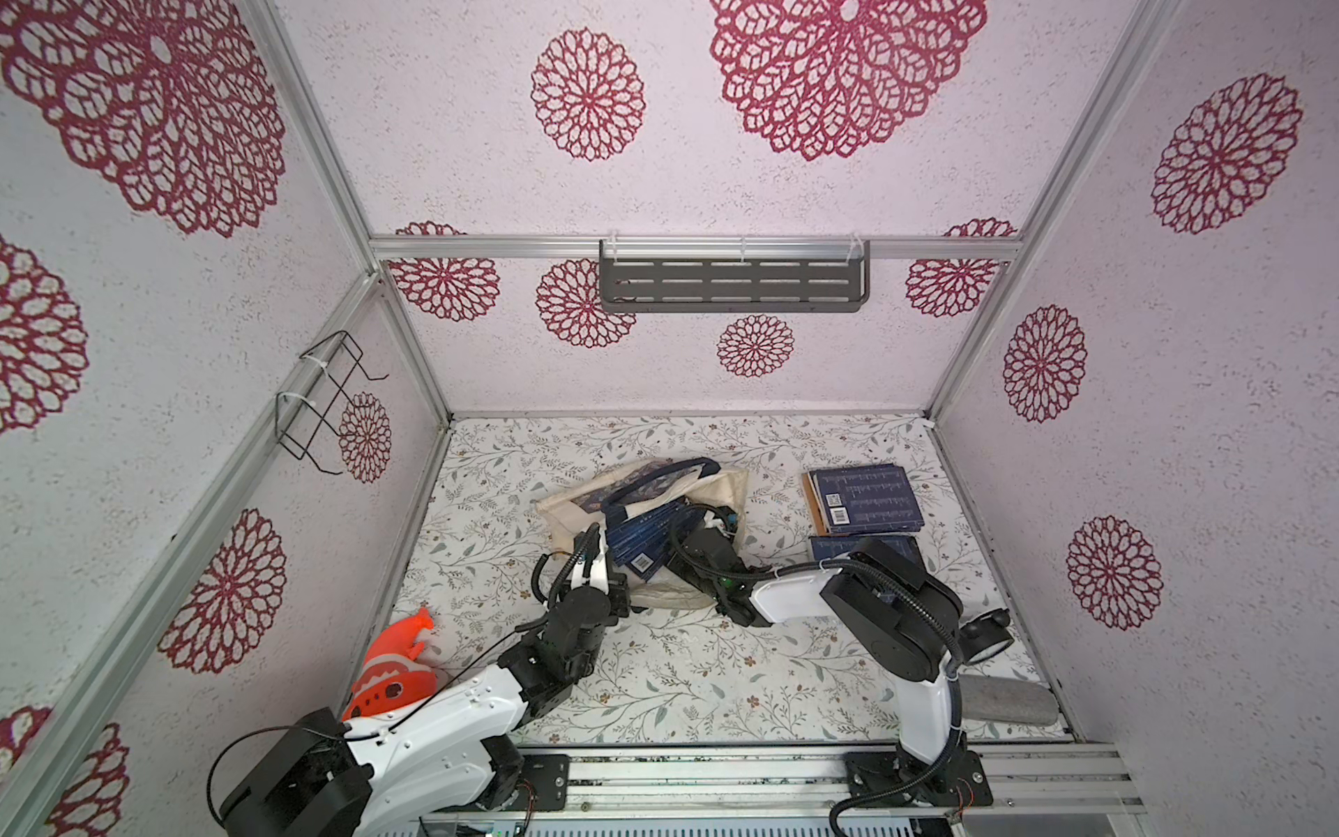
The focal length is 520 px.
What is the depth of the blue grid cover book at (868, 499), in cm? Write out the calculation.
Edge pixels: (821, 501), (916, 497)
Actual size: about 18.9 cm
Size in pixels = sqrt((916 - 821)^2 + (501 - 497)^2) = 95 px
Depth = focal length * actual size / size in pixels = 520 * 18.9 / 95 = 103.5 cm
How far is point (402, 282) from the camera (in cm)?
101.1
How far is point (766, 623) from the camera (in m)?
0.720
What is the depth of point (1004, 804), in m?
0.742
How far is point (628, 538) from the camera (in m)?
0.954
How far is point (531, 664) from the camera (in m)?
0.624
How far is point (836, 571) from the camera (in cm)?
58.4
